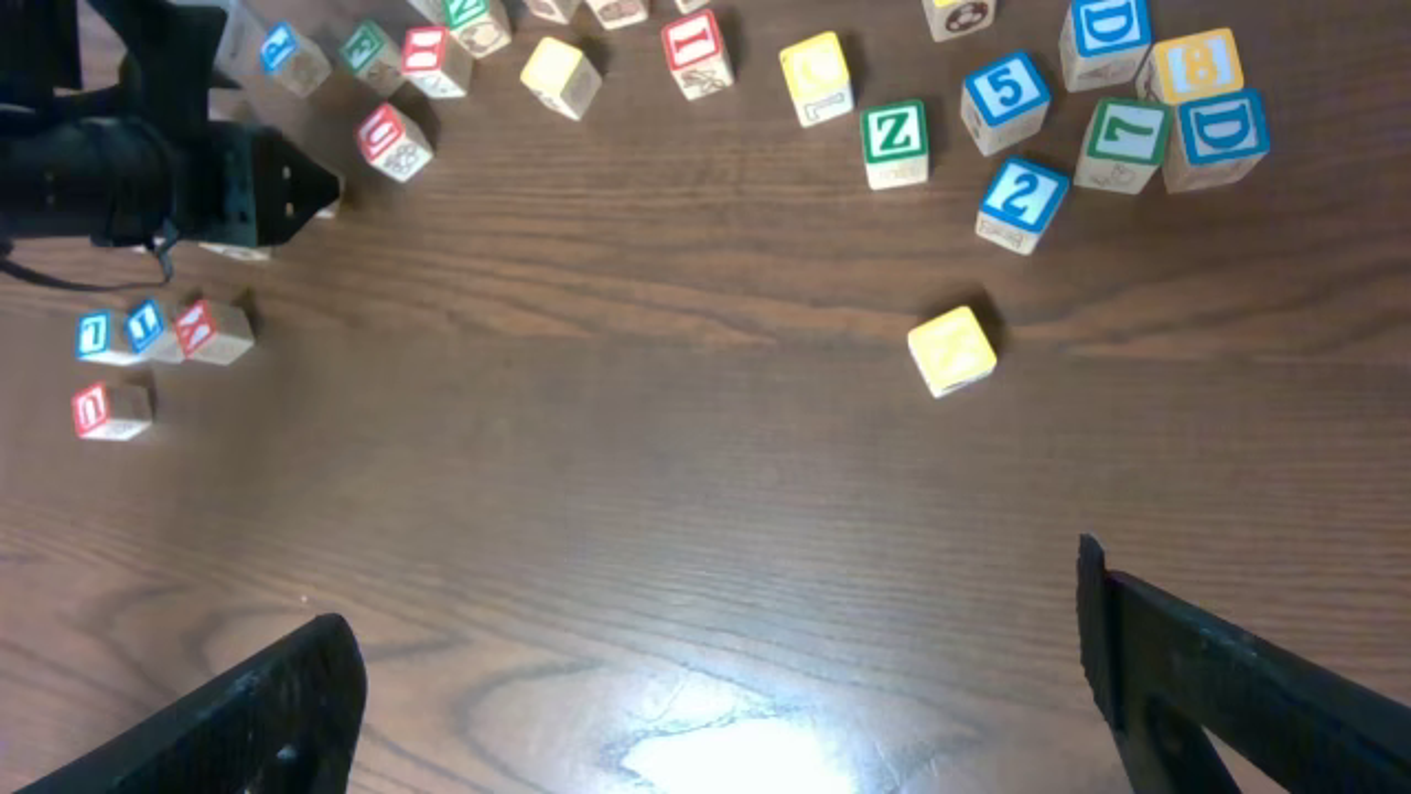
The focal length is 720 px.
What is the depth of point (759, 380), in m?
0.380
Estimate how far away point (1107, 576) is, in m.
0.091
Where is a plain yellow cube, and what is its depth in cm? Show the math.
Position in the image: (953, 351)
Endpoints: (935, 318), (967, 381)
Size in pixels = √((967 − 935)² + (381 − 318)²) = 71 px
Physical size ≈ 3.2 cm
Distance from the camera = focal length × physical size / size in pixels = 720 × 3.2 / 71 = 32.5 cm
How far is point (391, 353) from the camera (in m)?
0.453
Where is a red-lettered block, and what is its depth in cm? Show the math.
Position in the image: (212, 327)
Endpoints: (208, 362), (220, 304)
Size in pixels = √((220 − 208)² + (362 − 304)²) = 59 px
Physical size ≈ 4.0 cm
Distance from the camera = focal length × physical size / size in pixels = 720 × 4.0 / 59 = 48.8 cm
